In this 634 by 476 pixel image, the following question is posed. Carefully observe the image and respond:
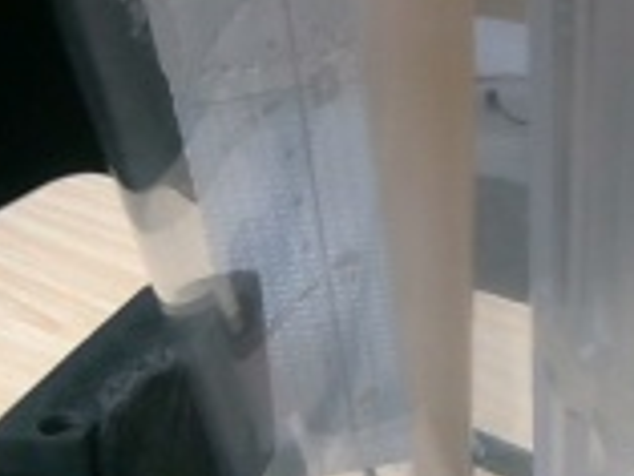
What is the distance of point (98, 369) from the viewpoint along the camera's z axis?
7.7cm

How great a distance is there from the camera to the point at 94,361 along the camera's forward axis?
79mm

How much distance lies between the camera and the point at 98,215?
1.719 ft

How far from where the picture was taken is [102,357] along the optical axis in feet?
0.260
